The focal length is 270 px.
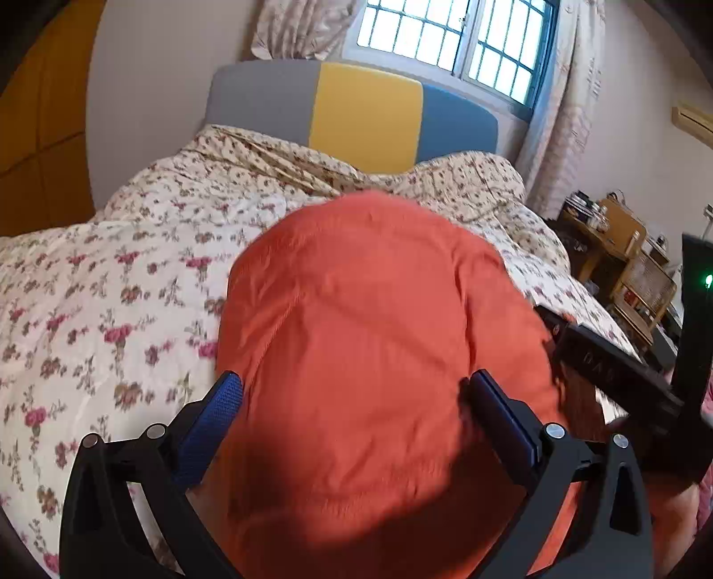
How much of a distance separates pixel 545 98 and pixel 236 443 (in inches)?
62.93

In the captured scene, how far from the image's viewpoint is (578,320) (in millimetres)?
343

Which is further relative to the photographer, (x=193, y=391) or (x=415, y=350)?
(x=193, y=391)

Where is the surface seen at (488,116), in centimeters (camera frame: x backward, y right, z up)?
(-88.1, 55.7, 76.7)

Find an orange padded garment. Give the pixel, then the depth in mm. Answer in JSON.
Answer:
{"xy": [369, 338], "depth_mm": 112}

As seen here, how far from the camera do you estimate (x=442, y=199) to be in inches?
37.39

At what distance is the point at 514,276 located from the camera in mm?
391

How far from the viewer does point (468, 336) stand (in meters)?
0.12

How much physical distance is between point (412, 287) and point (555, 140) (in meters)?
1.46

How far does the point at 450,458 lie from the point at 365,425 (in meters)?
0.04

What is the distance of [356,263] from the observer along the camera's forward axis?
13.3 centimetres

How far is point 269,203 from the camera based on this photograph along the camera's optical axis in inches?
20.87

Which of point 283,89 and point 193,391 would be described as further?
point 283,89

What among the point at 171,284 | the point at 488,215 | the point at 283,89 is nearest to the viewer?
the point at 171,284

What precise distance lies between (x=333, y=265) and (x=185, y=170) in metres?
0.71

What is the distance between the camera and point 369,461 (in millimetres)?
82

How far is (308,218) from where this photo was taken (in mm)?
155

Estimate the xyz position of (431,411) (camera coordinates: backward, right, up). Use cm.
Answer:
(-9.7, 2.9, -4.4)
